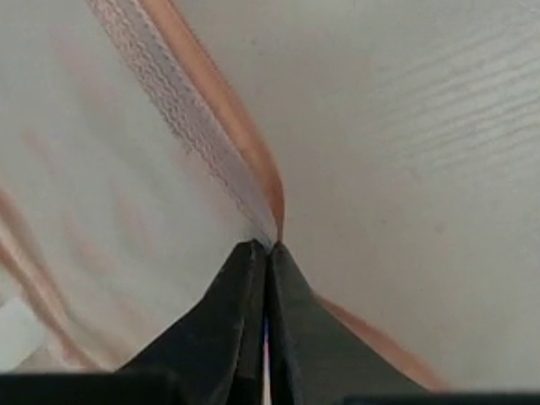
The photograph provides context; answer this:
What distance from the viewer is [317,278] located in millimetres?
293

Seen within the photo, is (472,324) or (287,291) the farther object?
(472,324)

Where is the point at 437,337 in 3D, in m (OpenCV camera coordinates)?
(0.067, 0.054, 0.295)

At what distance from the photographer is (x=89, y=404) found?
3.5 cm

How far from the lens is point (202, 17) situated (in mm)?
263

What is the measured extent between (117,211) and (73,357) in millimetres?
71

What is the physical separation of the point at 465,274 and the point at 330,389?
0.721 feet

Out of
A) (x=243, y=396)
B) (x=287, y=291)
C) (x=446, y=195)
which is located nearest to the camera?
(x=243, y=396)

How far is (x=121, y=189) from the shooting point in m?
0.266

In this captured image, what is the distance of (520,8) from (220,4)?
10.7 cm

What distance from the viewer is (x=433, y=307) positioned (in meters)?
0.292

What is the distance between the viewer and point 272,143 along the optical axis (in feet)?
0.907

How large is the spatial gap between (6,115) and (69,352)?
10.1 centimetres

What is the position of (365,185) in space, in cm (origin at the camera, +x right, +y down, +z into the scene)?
(3.6, -0.7, 27.8)

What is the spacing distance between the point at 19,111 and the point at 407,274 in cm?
16.0

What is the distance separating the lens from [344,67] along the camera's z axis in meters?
0.265

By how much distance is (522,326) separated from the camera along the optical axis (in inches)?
11.44

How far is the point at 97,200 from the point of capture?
10.73 inches

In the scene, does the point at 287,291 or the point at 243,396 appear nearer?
the point at 243,396

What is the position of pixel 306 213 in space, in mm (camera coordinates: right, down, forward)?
(14, 4, 284)

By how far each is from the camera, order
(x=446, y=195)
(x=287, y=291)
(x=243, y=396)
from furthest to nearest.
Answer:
(x=446, y=195), (x=287, y=291), (x=243, y=396)

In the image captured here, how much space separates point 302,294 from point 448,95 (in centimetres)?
17.1
